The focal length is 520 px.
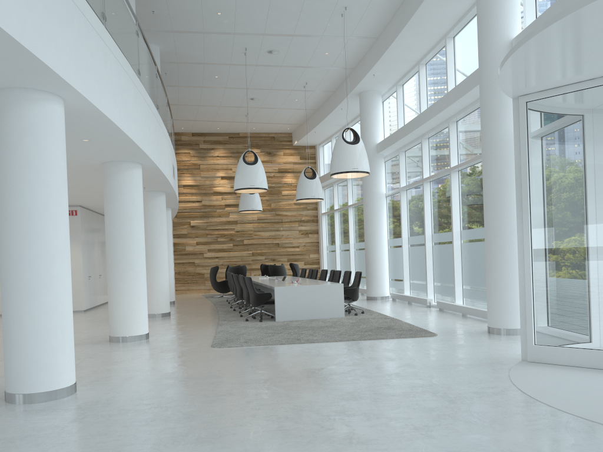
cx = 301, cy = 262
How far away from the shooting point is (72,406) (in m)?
4.95

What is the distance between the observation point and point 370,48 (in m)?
13.6

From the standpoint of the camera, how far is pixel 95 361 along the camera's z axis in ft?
23.9

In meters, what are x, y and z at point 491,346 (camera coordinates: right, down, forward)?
(2.65, 1.17, 7.26)

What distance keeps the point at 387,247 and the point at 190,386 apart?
453 inches

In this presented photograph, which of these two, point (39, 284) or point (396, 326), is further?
point (396, 326)

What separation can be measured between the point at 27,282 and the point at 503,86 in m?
5.38

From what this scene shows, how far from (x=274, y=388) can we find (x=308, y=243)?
56.7ft

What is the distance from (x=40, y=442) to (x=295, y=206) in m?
18.9

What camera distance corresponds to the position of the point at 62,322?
532cm

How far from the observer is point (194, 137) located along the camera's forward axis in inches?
854

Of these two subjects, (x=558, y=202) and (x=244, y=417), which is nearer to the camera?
(x=244, y=417)

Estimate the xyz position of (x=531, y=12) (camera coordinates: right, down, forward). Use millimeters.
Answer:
(3692, -4008, 8385)

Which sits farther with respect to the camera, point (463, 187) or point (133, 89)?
point (463, 187)

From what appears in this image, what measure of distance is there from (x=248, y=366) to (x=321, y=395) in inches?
68.6

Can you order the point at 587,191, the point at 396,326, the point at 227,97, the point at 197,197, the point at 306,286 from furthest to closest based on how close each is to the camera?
1. the point at 197,197
2. the point at 227,97
3. the point at 306,286
4. the point at 396,326
5. the point at 587,191

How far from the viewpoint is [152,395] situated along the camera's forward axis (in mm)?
5257

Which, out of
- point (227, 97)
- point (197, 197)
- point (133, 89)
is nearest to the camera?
point (133, 89)

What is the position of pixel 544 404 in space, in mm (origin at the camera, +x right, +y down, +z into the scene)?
(2072, 1216, 4455)

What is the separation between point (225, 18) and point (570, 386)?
33.6 feet

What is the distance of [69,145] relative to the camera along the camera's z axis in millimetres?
7597

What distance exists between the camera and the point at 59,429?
4272mm

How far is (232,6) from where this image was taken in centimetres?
1103
